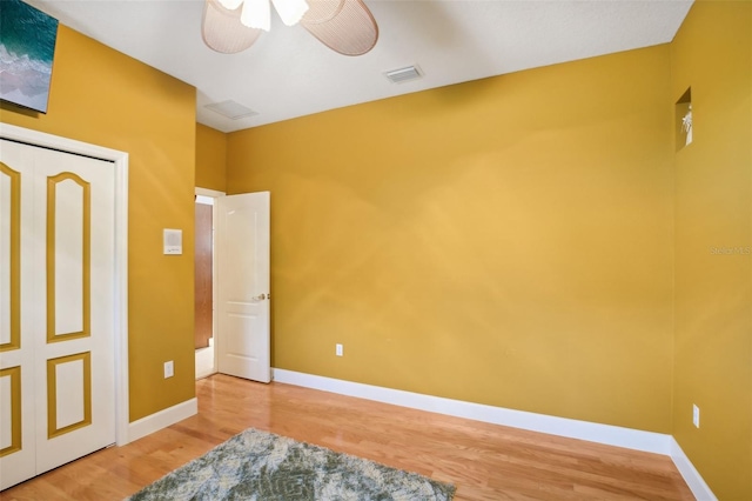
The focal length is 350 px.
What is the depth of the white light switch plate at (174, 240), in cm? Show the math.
Edge pixels: (172, 228), (172, 254)
Real size: about 21.8 cm
Size in pixels = 254 - 228 = 26 px
Depth = focal length * real size / size in pixels = 350 * 21.8 / 26 = 293.5 cm
